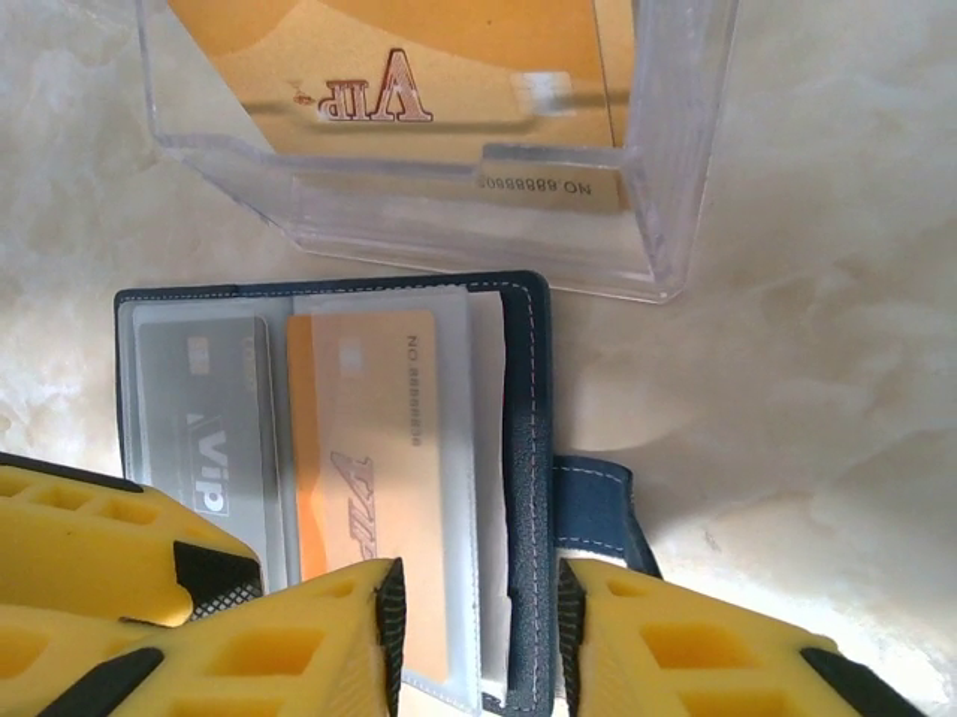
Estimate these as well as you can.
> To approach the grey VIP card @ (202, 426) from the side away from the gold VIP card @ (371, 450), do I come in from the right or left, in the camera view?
Left.
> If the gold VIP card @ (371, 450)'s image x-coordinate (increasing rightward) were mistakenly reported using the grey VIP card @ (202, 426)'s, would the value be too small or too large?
Too small.
